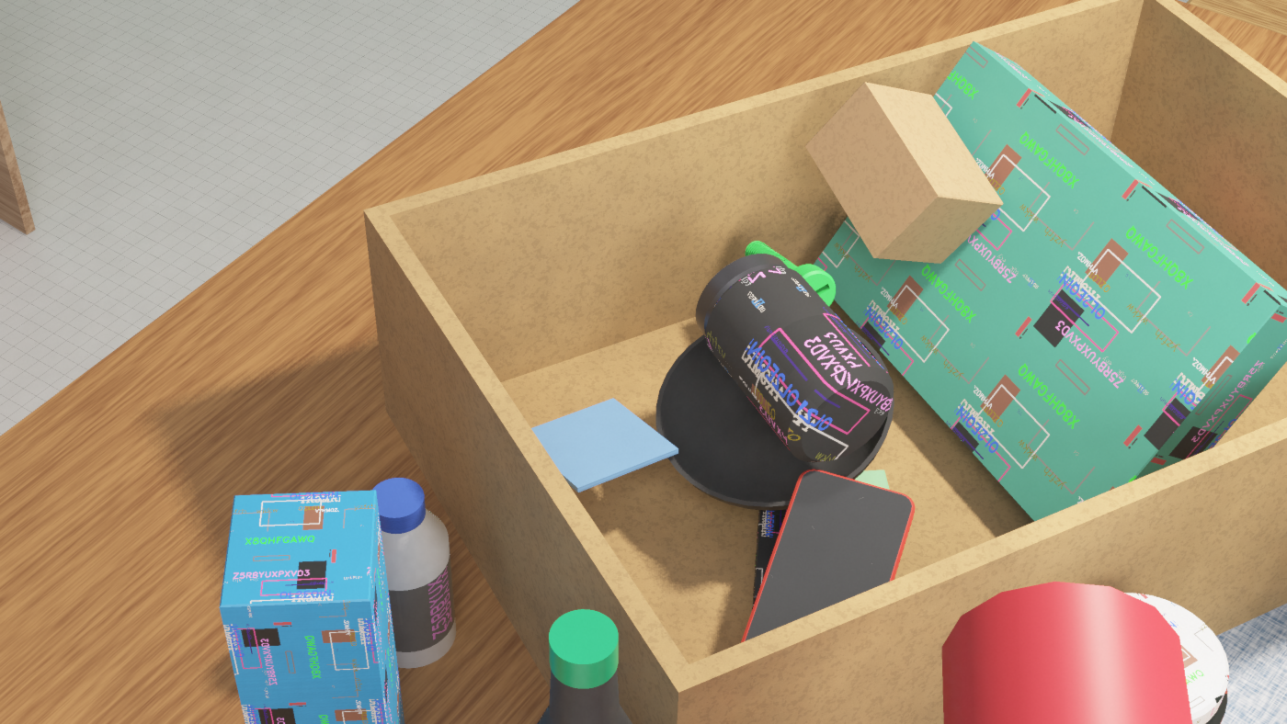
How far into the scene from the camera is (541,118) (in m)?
1.452

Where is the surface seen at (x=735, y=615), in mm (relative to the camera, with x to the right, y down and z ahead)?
(55, 151, 1077)

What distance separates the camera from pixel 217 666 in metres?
1.047

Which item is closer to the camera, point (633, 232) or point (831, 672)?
point (831, 672)

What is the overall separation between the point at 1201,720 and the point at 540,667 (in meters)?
0.371

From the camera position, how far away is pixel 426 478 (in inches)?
45.60

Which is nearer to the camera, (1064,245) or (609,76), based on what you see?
(1064,245)

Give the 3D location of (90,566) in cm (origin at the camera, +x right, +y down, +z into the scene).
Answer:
(-33.7, 12.5, 110.0)

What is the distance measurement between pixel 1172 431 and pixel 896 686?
0.245 m

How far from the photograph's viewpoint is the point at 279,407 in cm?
120.4

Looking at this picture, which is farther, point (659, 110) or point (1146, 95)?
point (659, 110)

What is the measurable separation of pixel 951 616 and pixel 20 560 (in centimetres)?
57.1

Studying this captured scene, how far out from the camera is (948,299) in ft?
3.853

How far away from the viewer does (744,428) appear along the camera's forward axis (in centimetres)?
114.2

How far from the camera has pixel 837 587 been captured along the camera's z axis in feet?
3.341

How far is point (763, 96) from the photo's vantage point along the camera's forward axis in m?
1.183

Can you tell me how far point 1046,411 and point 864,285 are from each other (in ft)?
0.578
